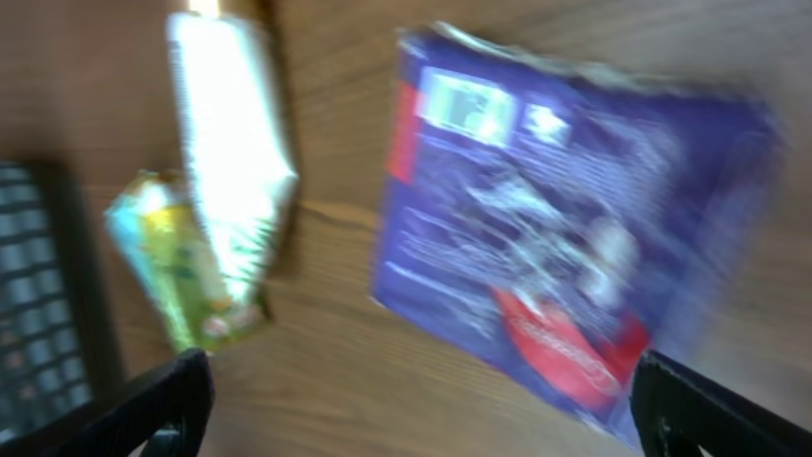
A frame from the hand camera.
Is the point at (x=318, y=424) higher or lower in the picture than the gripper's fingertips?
Lower.
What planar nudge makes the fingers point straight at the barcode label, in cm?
1.7 cm to the right, 4.1 cm up.
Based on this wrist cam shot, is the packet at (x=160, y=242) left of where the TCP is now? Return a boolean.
True
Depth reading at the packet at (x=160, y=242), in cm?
29.9 cm.
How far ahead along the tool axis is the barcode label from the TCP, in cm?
9.1 cm.
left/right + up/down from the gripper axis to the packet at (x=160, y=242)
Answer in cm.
18.1 cm to the left, 7.1 cm down.
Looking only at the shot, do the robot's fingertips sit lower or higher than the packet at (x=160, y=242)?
Lower.
